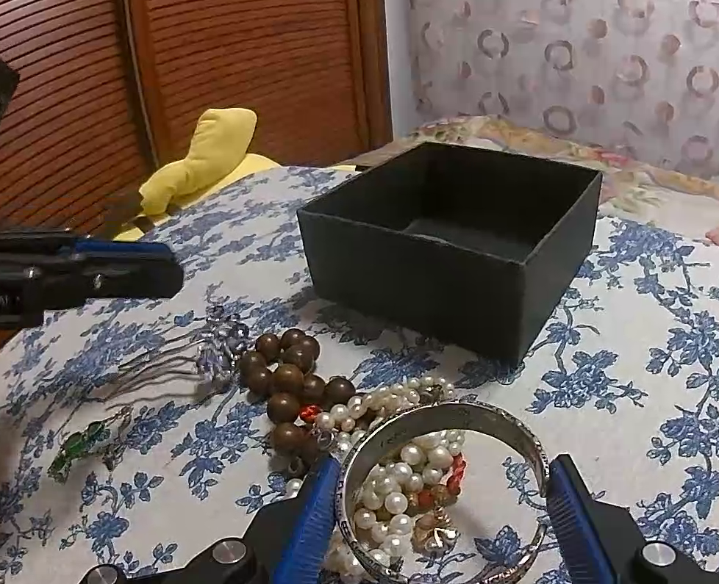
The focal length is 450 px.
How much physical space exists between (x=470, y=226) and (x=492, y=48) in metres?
1.994

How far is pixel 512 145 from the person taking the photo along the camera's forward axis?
1296 mm

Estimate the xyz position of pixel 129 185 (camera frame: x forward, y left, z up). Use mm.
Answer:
(873, 504, 240)

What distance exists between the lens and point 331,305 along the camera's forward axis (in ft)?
0.855

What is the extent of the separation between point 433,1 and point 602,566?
2396 millimetres

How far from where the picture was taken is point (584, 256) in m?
0.252

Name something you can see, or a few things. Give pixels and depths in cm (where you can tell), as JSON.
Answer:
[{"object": "green pendant", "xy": [78, 447], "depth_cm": 20.1}, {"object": "silver bangle", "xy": [446, 496]}, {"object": "slatted wooden door", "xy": [151, 18], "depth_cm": 74.2}, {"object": "black open box", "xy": [453, 245]}, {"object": "silver hair comb", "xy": [187, 357], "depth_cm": 24.6}]

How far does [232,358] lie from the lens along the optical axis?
23.5cm

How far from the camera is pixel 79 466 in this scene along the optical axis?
191 mm

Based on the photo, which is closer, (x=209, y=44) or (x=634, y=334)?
(x=634, y=334)

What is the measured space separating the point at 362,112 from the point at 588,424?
1385mm

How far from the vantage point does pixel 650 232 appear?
0.275 metres

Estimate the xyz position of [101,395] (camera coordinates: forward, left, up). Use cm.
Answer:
(23.2, 15.5, -5.4)

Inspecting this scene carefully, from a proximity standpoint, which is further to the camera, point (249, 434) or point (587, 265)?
point (587, 265)

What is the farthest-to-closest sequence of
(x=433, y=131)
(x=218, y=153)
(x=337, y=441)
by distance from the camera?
(x=433, y=131) > (x=218, y=153) > (x=337, y=441)

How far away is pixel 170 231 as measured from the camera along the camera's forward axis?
40.9cm

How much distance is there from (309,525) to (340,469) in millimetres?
28

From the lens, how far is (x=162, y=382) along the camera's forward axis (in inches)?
9.14
